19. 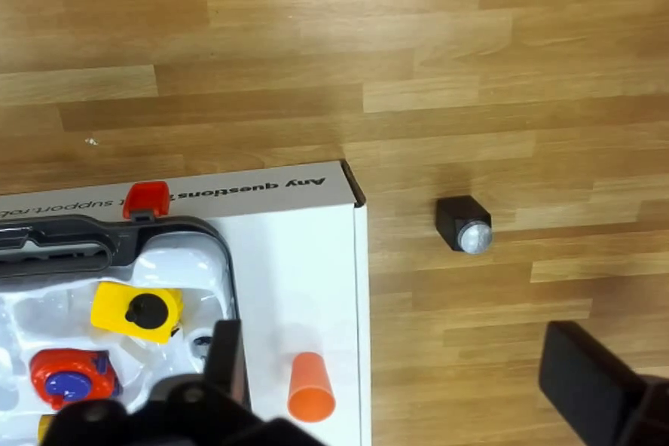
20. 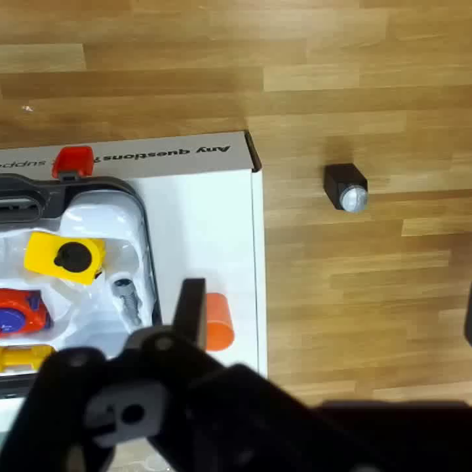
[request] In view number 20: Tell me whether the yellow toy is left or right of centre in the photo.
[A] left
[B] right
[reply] [A] left
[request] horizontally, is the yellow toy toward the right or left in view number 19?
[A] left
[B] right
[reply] [A] left
